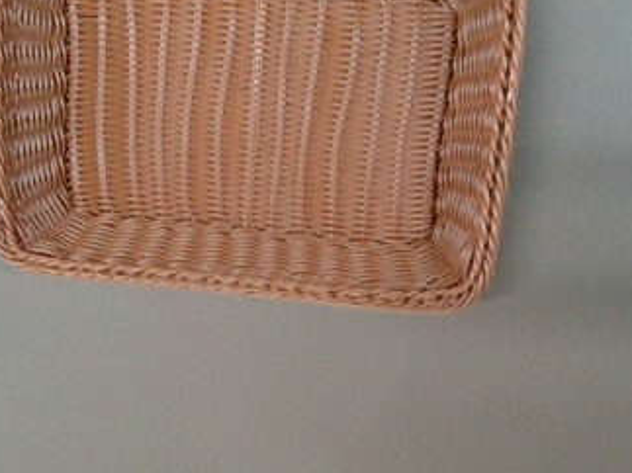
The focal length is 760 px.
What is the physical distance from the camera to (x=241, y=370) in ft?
1.939

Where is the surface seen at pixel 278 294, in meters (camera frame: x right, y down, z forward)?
(-0.025, 0.040, 0.519)

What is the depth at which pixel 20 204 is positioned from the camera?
1.728 ft

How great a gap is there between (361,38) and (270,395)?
0.279 metres

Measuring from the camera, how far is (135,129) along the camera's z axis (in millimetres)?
557

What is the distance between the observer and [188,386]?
1.953ft

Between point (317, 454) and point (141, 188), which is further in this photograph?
point (317, 454)

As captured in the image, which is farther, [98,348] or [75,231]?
[98,348]

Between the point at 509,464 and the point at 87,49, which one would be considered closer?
the point at 87,49

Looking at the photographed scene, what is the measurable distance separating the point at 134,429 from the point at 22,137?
0.795 feet

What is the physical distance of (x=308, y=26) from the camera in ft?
1.769

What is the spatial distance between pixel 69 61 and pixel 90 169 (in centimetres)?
7.8

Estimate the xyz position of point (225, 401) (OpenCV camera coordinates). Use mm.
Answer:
(-71, 131, 596)

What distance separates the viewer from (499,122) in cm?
48.7

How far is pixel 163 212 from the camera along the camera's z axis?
56.8 centimetres

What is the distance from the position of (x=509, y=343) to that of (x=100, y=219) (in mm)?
323

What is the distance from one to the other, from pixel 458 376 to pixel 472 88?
8.66 inches

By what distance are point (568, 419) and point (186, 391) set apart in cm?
30.2

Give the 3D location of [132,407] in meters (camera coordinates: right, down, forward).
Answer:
(-0.147, 0.137, 0.600)

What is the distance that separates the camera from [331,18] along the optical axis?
537mm

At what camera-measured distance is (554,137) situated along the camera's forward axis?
1.809 ft
